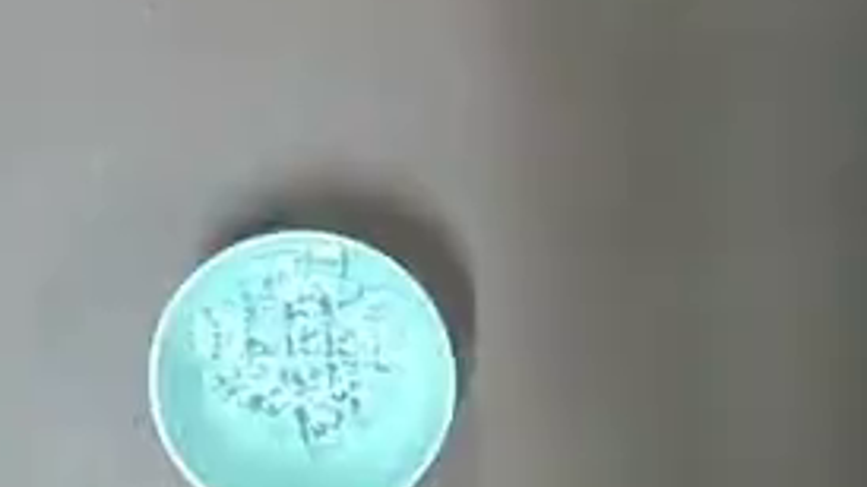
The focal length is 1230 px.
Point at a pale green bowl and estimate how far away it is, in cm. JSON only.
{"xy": [305, 358], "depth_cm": 58.2}
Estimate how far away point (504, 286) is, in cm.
59.1
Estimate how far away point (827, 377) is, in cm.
59.2
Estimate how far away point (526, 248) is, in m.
0.589
